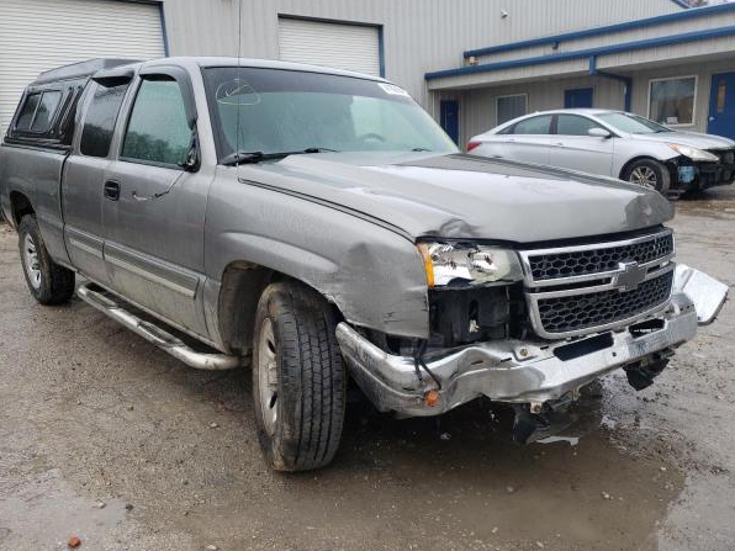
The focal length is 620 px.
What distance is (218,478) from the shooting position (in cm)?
286

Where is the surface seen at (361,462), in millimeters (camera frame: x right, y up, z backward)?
(-27, -892, -2969)

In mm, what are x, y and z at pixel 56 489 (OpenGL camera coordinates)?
(-1394, -960, -2781)

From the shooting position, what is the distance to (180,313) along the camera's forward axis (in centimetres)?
341

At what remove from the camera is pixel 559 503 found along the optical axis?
8.66 ft

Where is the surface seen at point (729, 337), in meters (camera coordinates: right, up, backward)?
(2.59, -0.44, -4.48)

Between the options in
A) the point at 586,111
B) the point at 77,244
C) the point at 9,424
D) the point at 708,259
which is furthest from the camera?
the point at 586,111

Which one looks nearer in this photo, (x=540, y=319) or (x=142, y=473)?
(x=540, y=319)

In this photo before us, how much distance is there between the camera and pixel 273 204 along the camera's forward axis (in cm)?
270

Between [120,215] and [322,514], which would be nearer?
[322,514]

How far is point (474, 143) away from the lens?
39.2ft

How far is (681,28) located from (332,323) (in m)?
15.4

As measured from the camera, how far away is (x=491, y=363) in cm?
224

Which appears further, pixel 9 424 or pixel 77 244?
pixel 77 244

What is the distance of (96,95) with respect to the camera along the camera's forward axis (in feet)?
14.3

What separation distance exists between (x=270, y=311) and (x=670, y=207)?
1929 mm

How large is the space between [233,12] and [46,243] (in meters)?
12.1

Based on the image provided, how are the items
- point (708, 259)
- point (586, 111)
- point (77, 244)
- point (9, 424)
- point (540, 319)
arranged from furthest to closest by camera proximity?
point (586, 111)
point (708, 259)
point (77, 244)
point (9, 424)
point (540, 319)

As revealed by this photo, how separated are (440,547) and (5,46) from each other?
542 inches

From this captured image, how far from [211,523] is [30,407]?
1742mm

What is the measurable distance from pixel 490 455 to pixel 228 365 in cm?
138

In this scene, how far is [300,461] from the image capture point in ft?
8.93

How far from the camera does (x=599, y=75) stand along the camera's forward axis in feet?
57.3
